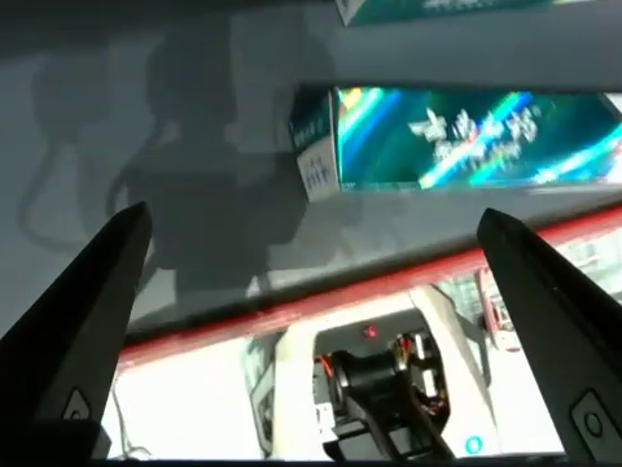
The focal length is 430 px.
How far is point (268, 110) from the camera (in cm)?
20.5
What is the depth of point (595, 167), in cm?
17.5
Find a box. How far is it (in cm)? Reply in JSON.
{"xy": [382, 138], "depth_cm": 16.4}
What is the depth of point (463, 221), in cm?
22.4
